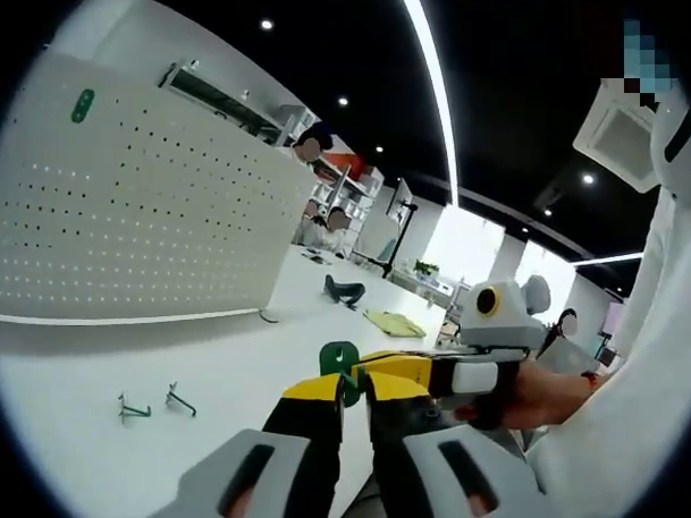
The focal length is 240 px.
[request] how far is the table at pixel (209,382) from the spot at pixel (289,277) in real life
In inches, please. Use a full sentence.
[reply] The 3D distance between the spot at pixel (289,277) and the table at pixel (209,382) comes to 27.8 in.
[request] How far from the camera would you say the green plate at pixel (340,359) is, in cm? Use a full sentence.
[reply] From the viewpoint of this photo, the green plate at pixel (340,359) is 12.8 cm away.
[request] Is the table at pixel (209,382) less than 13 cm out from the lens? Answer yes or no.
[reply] No.
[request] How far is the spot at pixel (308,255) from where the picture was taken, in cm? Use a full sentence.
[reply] Looking through the camera, the spot at pixel (308,255) is about 162.6 cm away.
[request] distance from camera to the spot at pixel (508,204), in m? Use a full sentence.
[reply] The spot at pixel (508,204) appears at a camera distance of 4.297 m.
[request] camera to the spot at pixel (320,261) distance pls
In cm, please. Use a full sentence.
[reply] The distance from the camera to the spot at pixel (320,261) is 158.0 cm.
